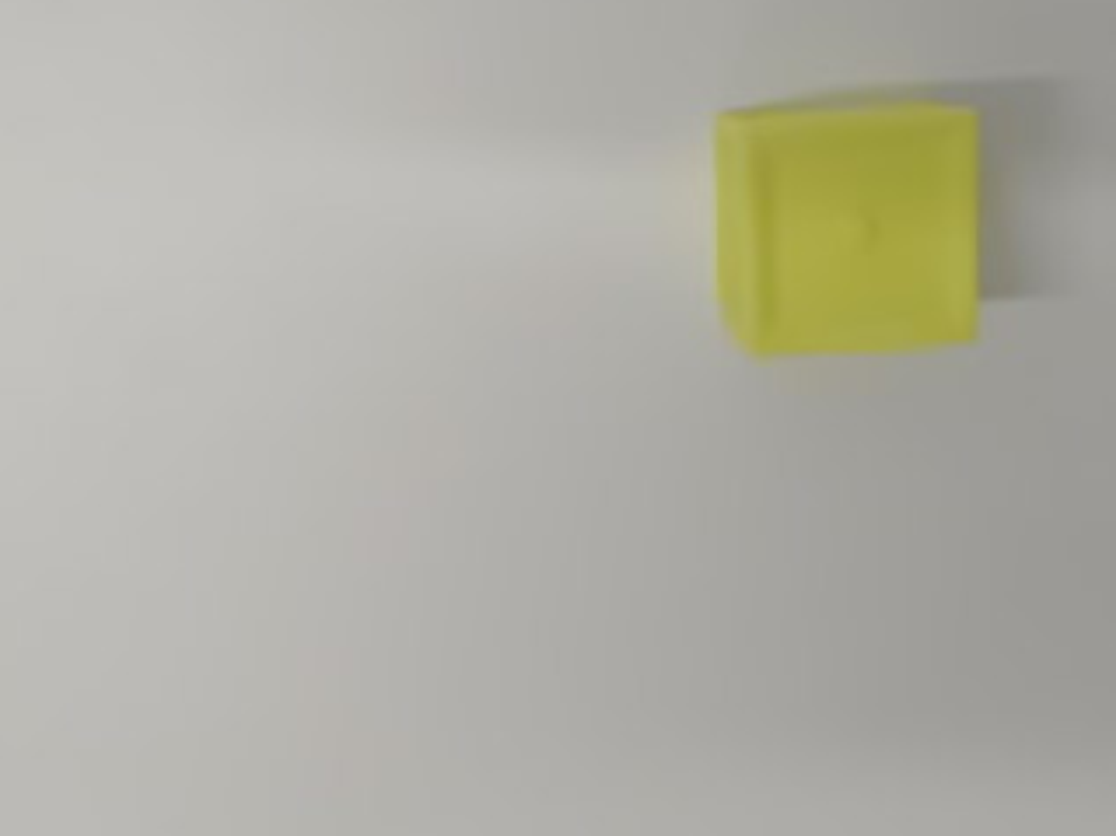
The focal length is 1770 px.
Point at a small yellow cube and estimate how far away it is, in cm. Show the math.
Location: (844, 204)
Opposite edges: (848, 110), (848, 351)
Size in the image = 351 - 110 = 241 px
Actual size: about 5.5 cm
Distance = focal length * actual size / size in the image = 1770 * 5.5 / 241 = 40.4 cm
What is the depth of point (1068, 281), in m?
0.462
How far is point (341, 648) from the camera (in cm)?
47.9
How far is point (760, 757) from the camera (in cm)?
49.0
